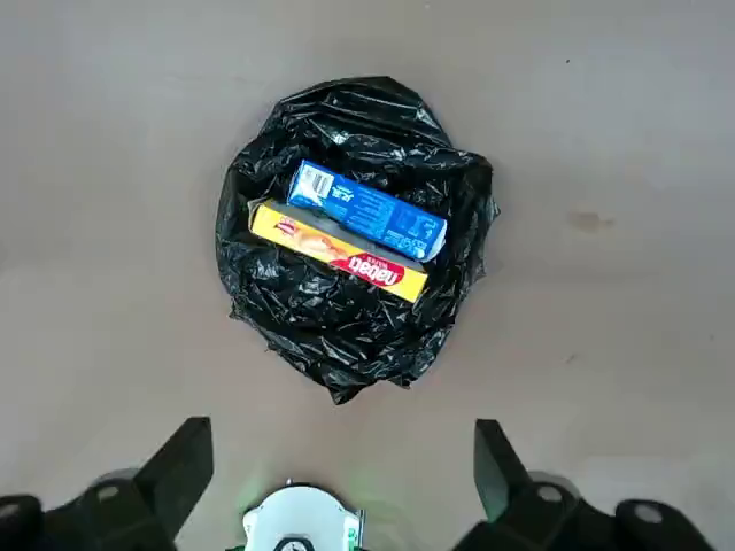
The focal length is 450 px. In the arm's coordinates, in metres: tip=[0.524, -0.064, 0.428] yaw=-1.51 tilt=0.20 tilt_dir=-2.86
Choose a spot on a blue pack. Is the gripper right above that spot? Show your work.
Blue pack: at (365, 210)
Where the gripper would land: (352, 222)
Error right in the image ~ 0.015 m
Error up in the image ~ 0.013 m
Image right, in the arm's axes = (cos(yaw), sin(yaw)) = (cos(-1.51), sin(-1.51)) = (0.061, -0.998)
Image up, in the arm's axes = (-sin(yaw), cos(yaw)) = (0.998, 0.061)
Move = error right * image right + error up * image up = 0.015 * (0.061, -0.998) + 0.013 * (0.998, 0.061) = (0.014, -0.014) m
Goal = tip + move = (0.524, -0.064) + (0.014, -0.014) = (0.538, -0.078) m
Distance to move = sqrt(0.014**2 + (-0.014)**2) = 0.01980 m
Lined up (within 0.02 m)? 0.01980 < 0.02, so yes
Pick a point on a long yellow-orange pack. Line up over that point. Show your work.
Long yellow-orange pack: at (339, 254)
Where the gripper would land: (352, 222)
Error right in the image ~ -0.014 m
Error up in the image ~ -0.028 m
Image right, in the arm's axes = (cos(yaw), sin(yaw)) = (cos(-1.51), sin(-1.51)) = (0.061, -0.998)
Image up, in the arm's axes = (-sin(yaw), cos(yaw)) = (0.998, 0.061)
Move = error right * image right + error up * image up = -0.014 * (0.061, -0.998) + (-0.028) * (0.998, 0.061) = (-0.029, 0.012) m
Goal = tip + move = (0.524, -0.064) + (-0.029, 0.012) = (0.495, -0.052) m
Distance to move = sqrt((-0.029)**2 + 0.012**2) = 0.031 m
Lined up already (within 0.02 m)? 0.031 >= 0.02, so no
